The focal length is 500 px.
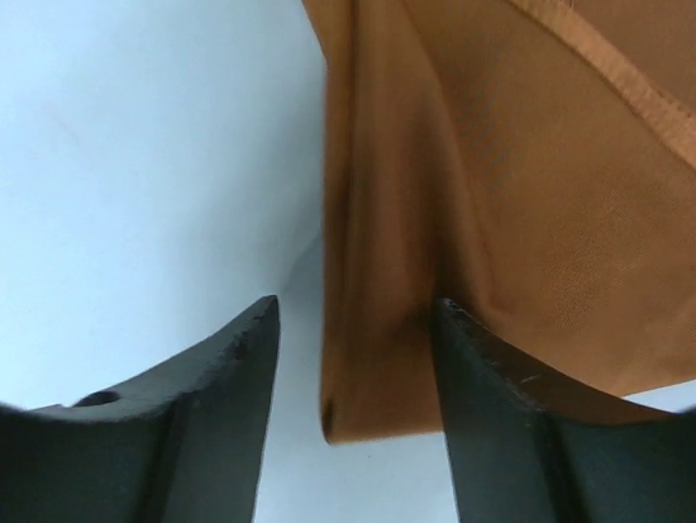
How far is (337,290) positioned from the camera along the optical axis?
16.3cm

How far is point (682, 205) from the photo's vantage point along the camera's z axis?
0.537 feet

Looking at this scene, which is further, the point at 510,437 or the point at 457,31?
the point at 457,31

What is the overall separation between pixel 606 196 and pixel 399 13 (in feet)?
0.300

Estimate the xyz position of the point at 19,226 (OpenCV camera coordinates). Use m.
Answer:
(-0.103, -0.011, 0.156)

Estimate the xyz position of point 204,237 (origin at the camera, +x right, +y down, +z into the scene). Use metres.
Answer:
(-0.047, -0.008, 0.164)

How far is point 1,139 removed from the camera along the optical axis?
15.3 cm

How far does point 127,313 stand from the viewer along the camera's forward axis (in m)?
0.163

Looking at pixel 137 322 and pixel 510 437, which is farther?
pixel 137 322

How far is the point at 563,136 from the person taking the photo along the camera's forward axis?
0.161m

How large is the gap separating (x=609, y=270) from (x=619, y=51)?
0.238ft

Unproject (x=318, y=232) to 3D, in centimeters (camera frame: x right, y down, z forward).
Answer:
(-1.0, -1.0, 16.7)

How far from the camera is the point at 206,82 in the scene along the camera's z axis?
0.520 ft

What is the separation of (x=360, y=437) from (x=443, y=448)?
0.105 feet

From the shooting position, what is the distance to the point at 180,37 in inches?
6.15

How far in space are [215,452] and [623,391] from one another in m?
0.146

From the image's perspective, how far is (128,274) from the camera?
6.35 inches

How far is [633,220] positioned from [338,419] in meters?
0.121

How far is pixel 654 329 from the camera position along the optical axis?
0.169 meters

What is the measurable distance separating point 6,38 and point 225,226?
0.282 feet
